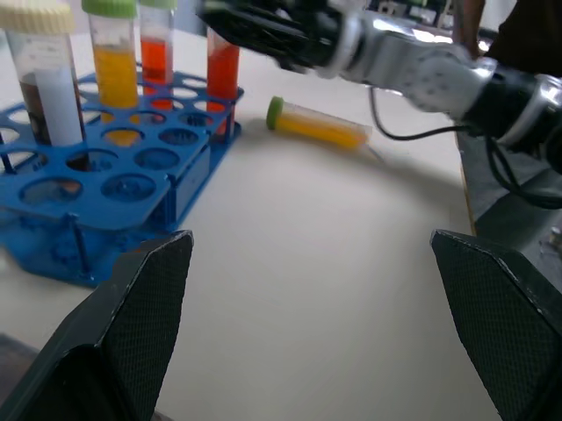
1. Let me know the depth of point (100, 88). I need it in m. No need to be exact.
0.27 m
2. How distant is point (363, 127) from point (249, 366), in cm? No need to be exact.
31 cm
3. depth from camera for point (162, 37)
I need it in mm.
315 mm
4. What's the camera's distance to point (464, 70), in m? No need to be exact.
0.29 m
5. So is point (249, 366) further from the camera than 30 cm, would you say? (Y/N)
N
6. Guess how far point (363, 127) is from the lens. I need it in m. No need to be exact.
0.40 m
